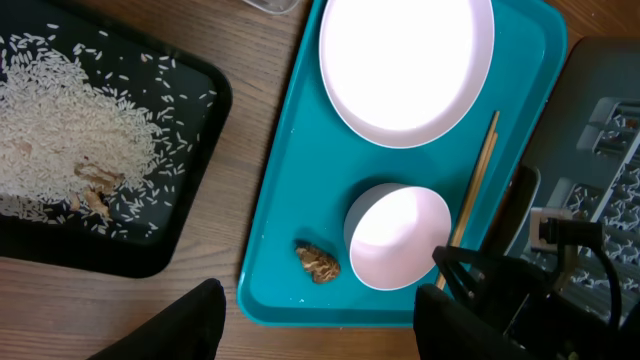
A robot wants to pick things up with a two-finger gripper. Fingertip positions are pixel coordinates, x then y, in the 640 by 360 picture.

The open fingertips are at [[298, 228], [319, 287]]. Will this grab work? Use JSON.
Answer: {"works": true}

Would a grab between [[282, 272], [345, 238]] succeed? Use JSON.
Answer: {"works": false, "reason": "blocked"}

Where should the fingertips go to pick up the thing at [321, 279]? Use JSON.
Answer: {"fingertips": [[296, 273], [325, 242]]}

